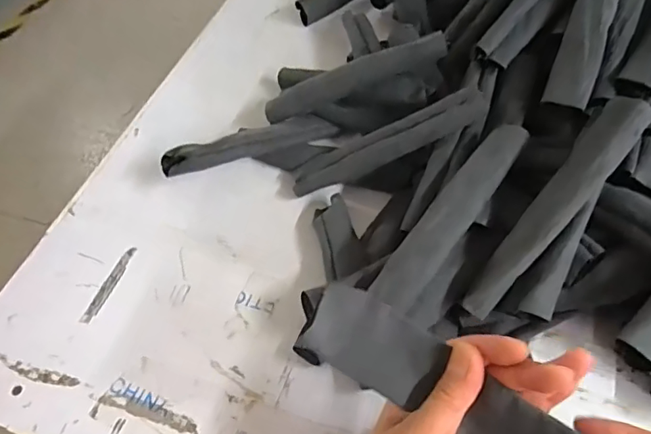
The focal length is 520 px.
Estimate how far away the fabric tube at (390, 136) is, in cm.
47.5
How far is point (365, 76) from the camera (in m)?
0.50
